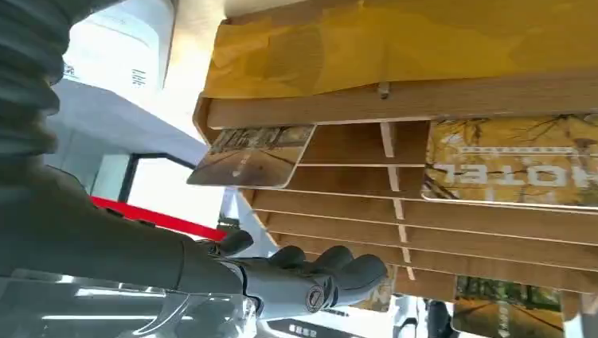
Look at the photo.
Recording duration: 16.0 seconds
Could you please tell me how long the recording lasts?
The recording lasts 16.0 seconds.
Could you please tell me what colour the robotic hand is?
The robotic hand is grey.
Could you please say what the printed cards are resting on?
The printed cards are resting on a wooden rack.
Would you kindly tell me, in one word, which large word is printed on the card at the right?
HOTEL
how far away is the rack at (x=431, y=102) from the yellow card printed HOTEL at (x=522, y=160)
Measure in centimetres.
4.0
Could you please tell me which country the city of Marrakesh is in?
Marrakesh is in Morocco.
